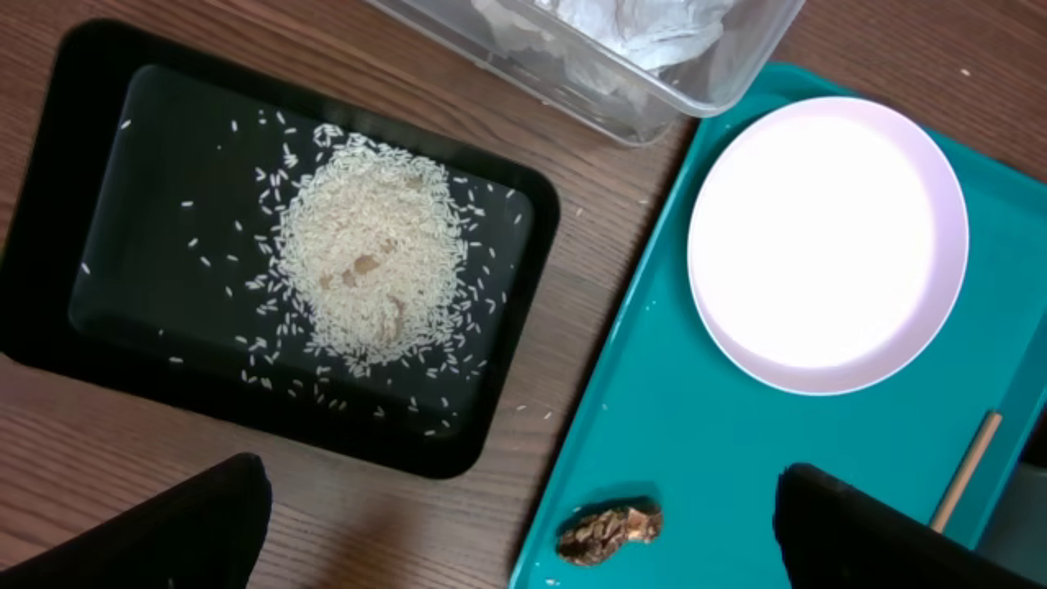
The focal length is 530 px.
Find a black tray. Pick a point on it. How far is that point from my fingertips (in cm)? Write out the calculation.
Where the fingertips would meet: pixel (519, 484), depth ≈ 9.5 cm
Black tray: pixel (118, 303), depth ≈ 31.5 cm
Ahead = object depth - fingertip depth = 31.5 - 9.5 = 22.0 cm
Right of the fingertips ≈ -24.3 cm
Down from the fingertips ≈ -2.9 cm
Distance = sqrt(ahead^2 + right^2 + down^2) = sqrt(22.0^2 + (-24.3)^2 + (-2.9)^2) = 32.9 cm
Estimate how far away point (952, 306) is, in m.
0.364
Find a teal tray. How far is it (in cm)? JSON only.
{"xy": [689, 436], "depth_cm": 35.6}
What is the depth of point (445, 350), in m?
0.335
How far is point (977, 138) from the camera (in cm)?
35.7
